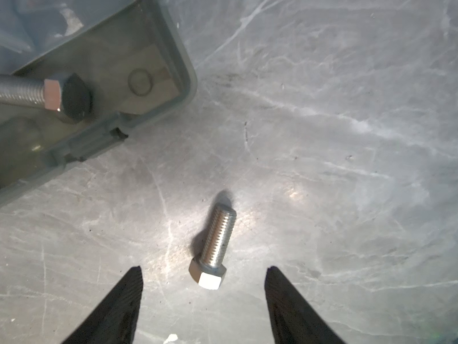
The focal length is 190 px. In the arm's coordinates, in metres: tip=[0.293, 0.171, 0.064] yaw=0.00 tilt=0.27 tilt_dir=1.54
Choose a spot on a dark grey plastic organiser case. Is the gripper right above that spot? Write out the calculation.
Dark grey plastic organiser case: at (4, 147)
Going straight down, the gripper lands at: (201, 223)
Gap right in the picture ≈ -0.130 m
Gap up in the picture ≈ 0.055 m
Picture right, in the arm's axes = (cos(yaw), sin(yaw)) = (cos(0.00), sin(0.00)) = (1.000, 0.000)
Picture up, in the arm's axes = (-sin(yaw), cos(yaw)) = (0.000, 1.000)
Move = gap right * picture right + gap up * picture up = -0.130 * (1.000, 0.000) + 0.055 * (0.000, 1.000) = (-0.130, 0.055) m
New position = tip + move = (0.293, 0.171) + (-0.130, 0.055) = (0.163, 0.226) m
Length of the move = sqrt((-0.130)^2 + 0.055^2) = 0.141 m
Lined up (within 0.02 m)? 0.141 >= 0.02, so no
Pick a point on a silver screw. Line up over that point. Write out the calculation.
Silver screw: at (207, 270)
Going straight down, the gripper lands at: (201, 223)
Gap right in the picture ≈ 0.003 m
Gap up in the picture ≈ -0.021 m
Picture right, in the arm's axes = (cos(yaw), sin(yaw)) = (cos(0.00), sin(0.00)) = (1.000, 0.000)
Picture up, in the arm's axes = (-sin(yaw), cos(yaw)) = (0.000, 1.000)
Move = gap right * picture right + gap up * picture up = 0.003 * (1.000, 0.000) + (-0.021) * (0.000, 1.000) = (0.003, -0.021) m
New position = tip + move = (0.293, 0.171) + (0.003, -0.021) = (0.296, 0.150) m
Length of the move = sqrt(0.003^2 + (-0.021)^2) = 0.021 m
Lined up before moving (within 0.02 m)? 0.021 >= 0.02, so no
